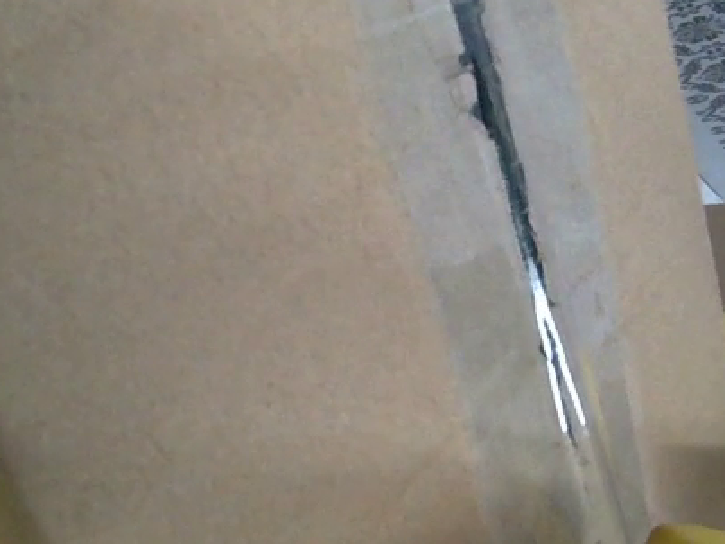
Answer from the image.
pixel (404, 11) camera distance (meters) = 0.080
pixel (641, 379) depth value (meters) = 0.115
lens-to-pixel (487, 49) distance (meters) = 0.090
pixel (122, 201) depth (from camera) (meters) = 0.059
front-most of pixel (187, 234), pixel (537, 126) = pixel (187, 234)
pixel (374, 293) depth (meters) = 0.078
